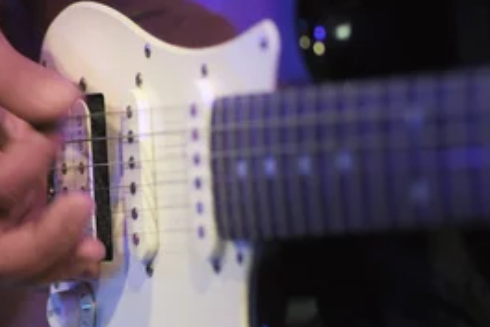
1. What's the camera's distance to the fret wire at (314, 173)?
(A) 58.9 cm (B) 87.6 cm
(A)
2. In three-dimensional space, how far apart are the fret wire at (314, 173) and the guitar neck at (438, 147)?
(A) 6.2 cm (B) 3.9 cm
(A)
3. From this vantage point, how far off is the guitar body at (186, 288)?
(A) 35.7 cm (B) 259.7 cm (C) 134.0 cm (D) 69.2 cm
(D)
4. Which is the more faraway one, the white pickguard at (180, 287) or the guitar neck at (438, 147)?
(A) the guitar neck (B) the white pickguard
(B)
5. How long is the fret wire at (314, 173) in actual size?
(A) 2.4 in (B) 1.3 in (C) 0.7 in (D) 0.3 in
(A)
